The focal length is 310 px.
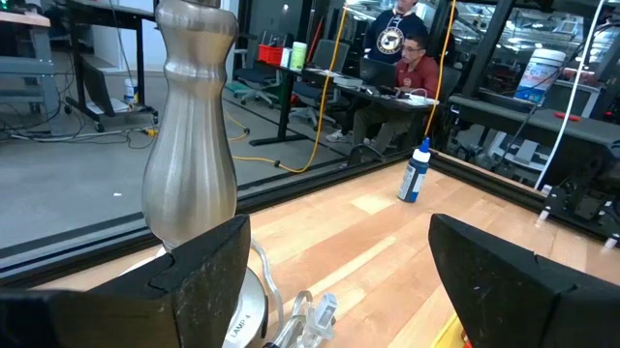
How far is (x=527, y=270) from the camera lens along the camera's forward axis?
0.065 meters

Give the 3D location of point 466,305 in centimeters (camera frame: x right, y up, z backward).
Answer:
(4.2, -3.5, -8.4)

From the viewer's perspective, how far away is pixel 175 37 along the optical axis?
0.143 meters

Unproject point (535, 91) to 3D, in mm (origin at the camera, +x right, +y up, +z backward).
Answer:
(909, 352, -1268)

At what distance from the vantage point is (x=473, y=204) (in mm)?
624

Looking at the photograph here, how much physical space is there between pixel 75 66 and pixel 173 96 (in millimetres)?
3148

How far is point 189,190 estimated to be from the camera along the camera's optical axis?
0.165 meters

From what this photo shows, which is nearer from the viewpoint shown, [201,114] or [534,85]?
[201,114]

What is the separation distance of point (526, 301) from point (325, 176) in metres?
0.512

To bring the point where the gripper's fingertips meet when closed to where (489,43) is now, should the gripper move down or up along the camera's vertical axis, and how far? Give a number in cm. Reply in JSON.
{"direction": "up", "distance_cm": 45.8}

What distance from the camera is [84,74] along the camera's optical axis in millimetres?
2598

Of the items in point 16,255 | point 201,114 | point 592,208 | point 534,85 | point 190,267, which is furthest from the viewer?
point 534,85

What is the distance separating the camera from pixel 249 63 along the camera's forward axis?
4.279 m

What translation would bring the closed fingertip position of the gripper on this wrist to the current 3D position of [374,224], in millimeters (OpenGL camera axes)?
(83, -53, -364)

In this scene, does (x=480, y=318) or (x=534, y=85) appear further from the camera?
(x=534, y=85)

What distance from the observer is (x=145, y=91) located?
3312mm

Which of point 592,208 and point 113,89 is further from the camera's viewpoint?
point 113,89

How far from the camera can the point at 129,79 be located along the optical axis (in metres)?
2.952

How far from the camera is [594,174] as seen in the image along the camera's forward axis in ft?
1.866

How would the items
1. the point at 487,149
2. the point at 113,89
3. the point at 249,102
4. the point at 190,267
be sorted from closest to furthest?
the point at 190,267 < the point at 487,149 < the point at 113,89 < the point at 249,102

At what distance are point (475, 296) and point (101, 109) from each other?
10.780 feet

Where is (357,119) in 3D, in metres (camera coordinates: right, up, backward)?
(0.339, 0.433, -2.351)

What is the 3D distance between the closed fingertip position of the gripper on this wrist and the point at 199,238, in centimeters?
4.8

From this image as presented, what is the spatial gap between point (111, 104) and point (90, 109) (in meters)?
0.224

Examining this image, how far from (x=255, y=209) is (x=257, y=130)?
281.3 centimetres

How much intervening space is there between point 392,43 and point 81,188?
2.196 metres

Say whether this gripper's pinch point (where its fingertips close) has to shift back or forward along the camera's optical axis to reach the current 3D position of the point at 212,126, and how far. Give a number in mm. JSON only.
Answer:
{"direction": "forward", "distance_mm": 58}
